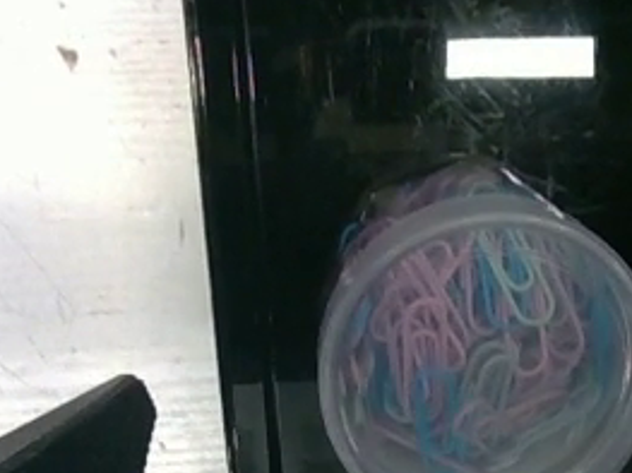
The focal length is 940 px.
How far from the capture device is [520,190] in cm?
16.8

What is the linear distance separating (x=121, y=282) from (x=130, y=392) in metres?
0.064

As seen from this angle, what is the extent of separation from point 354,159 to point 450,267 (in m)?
0.055

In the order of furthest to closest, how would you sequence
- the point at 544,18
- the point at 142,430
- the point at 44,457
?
the point at 544,18 > the point at 142,430 > the point at 44,457

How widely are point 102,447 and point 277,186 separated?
0.264ft

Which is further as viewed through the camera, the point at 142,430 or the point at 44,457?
the point at 142,430

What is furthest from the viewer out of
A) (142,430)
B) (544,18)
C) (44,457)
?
(544,18)

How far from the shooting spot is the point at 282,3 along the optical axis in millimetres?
198

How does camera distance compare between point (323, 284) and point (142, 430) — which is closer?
point (142, 430)

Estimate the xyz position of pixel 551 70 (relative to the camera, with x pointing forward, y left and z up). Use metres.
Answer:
(0.195, -0.050, 0.035)

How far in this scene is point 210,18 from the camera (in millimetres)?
163

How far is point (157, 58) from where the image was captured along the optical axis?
20.4 centimetres

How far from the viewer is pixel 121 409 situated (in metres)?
0.146

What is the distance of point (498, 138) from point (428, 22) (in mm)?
28

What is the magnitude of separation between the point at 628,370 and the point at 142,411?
0.081m

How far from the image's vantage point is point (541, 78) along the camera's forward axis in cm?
19.5

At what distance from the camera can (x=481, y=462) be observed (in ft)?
0.530

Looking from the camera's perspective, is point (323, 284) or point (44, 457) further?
point (323, 284)

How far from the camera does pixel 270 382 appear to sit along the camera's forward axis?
20.3 centimetres

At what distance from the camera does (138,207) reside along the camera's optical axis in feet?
0.686

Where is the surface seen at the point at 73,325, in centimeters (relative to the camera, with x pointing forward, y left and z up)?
(21.4, 5.2, -2.0)

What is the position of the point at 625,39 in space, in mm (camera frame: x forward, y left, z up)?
(191, -65, 41)
